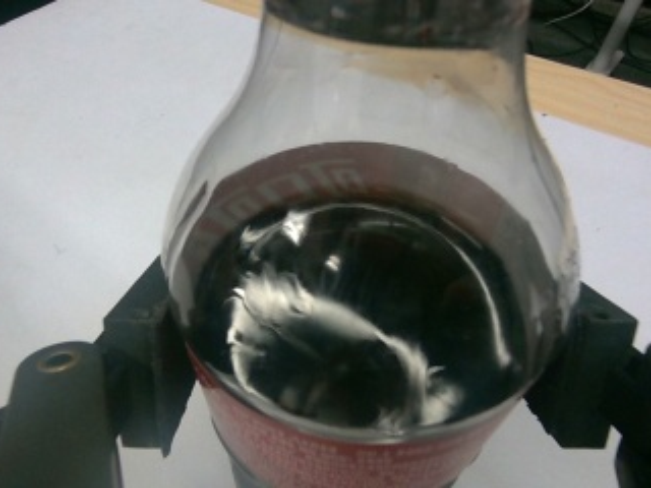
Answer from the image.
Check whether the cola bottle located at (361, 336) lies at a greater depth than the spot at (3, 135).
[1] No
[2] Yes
1

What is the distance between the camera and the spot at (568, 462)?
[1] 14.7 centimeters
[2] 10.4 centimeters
1

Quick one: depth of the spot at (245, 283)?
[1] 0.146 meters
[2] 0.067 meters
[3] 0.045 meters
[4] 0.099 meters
2

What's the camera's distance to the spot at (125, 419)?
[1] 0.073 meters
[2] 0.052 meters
1

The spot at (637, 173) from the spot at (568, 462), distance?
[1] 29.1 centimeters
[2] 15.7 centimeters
2

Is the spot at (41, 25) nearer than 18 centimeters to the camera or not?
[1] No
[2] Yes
1

